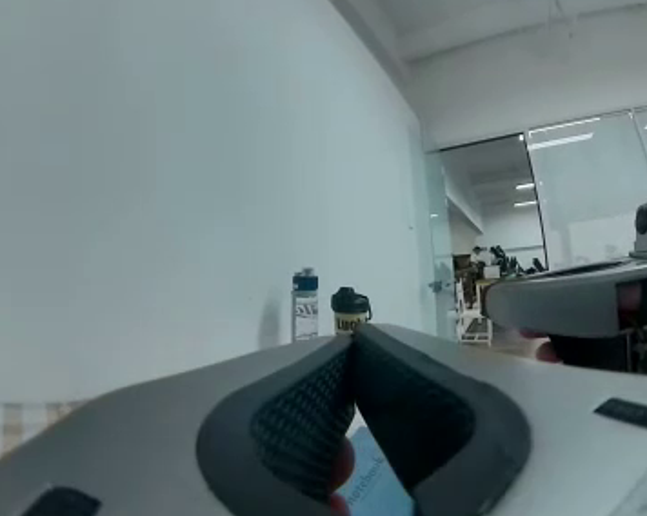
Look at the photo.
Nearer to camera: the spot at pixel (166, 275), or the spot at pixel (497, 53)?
the spot at pixel (166, 275)
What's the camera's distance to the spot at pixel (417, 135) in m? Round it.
2.1 m
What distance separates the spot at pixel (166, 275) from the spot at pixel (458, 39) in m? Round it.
3.2 m
